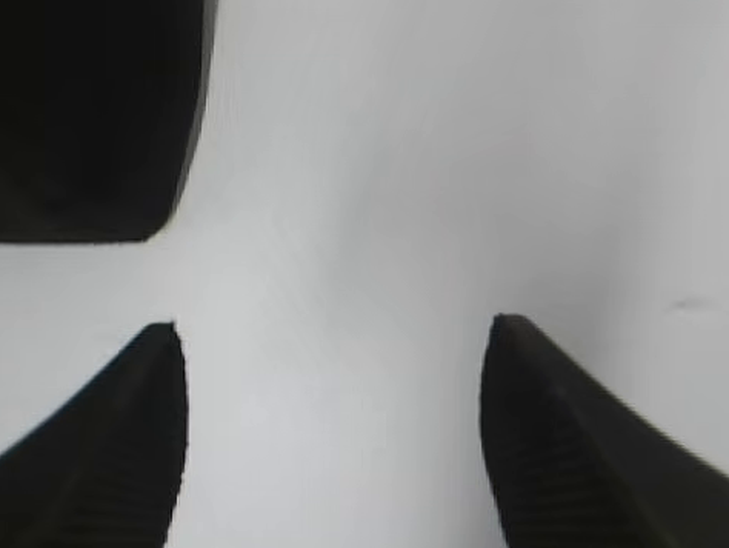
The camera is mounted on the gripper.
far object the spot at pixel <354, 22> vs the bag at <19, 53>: the spot at pixel <354, 22>
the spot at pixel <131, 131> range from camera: 0.275 meters
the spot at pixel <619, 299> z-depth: 0.332 meters
